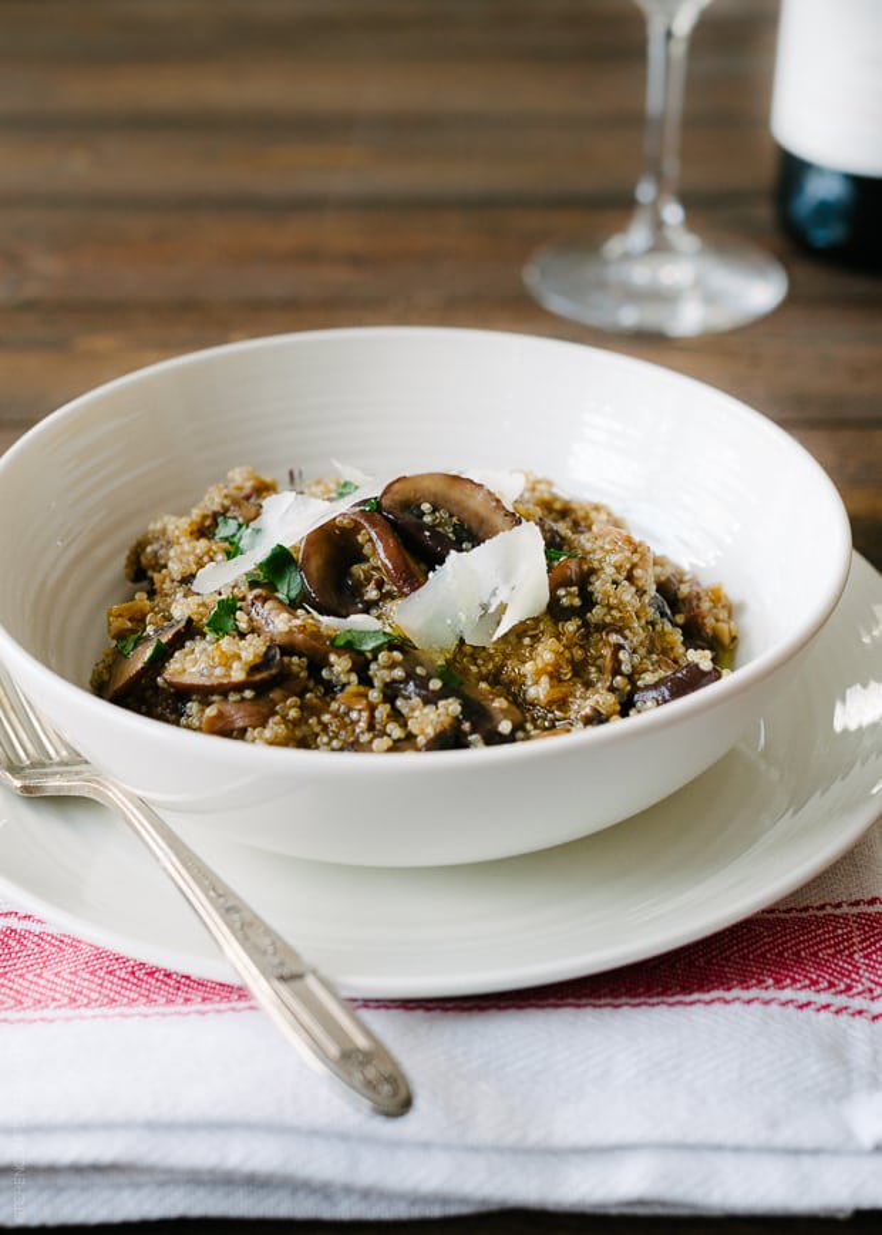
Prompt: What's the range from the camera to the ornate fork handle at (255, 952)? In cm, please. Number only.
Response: 38

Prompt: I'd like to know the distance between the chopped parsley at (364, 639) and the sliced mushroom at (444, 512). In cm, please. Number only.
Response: 4

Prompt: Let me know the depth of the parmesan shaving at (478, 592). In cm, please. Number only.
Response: 44

